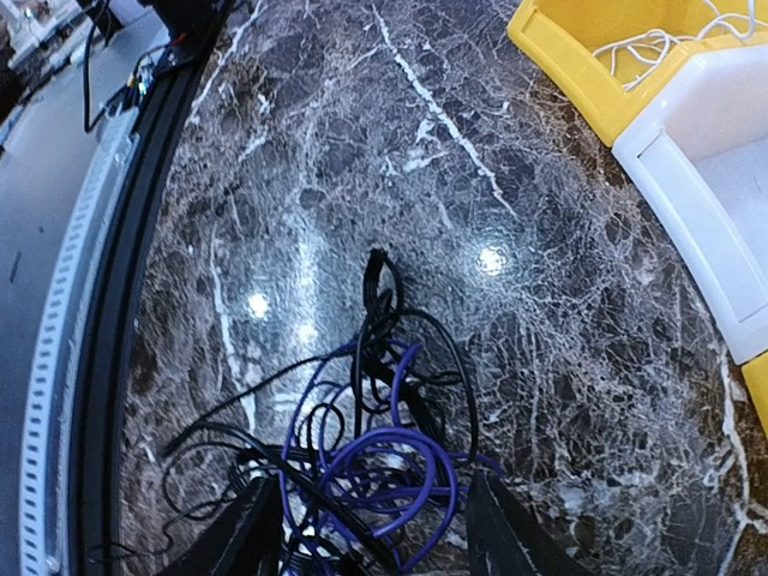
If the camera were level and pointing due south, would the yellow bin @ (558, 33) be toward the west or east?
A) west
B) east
A)
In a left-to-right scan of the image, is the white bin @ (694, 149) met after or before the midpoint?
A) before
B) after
B)
